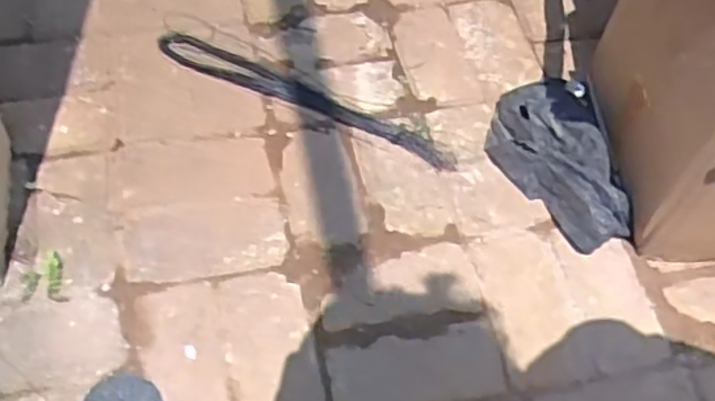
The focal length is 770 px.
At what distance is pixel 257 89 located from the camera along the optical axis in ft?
3.744

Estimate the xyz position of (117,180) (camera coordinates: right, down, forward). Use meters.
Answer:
(-0.323, -0.027, 1.027)

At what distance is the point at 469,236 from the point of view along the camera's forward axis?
1035 mm

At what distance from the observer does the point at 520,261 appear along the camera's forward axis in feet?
3.359

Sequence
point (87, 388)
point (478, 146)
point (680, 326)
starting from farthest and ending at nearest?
point (478, 146)
point (680, 326)
point (87, 388)

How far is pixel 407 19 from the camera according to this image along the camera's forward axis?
126.7 cm

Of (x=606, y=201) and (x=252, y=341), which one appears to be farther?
(x=606, y=201)

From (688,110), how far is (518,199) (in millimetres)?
274

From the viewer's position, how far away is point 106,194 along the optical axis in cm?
101.1

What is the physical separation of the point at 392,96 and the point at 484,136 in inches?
6.08

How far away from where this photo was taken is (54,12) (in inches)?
46.85

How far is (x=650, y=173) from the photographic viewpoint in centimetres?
95.7

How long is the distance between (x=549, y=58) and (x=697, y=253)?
16.12 inches

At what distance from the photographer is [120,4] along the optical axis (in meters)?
1.216

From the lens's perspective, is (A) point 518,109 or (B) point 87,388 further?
(A) point 518,109

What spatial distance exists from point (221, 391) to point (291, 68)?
1.682 ft

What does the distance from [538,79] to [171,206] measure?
0.602 meters

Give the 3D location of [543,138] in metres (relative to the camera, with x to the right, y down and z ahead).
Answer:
(0.261, -0.088, 1.078)

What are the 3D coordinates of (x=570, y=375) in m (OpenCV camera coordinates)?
(0.256, 0.211, 0.928)

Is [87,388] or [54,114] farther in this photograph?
[54,114]

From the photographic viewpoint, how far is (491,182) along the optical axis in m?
1.074

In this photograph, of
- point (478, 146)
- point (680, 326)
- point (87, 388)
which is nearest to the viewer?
point (87, 388)

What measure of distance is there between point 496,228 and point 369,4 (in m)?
0.464
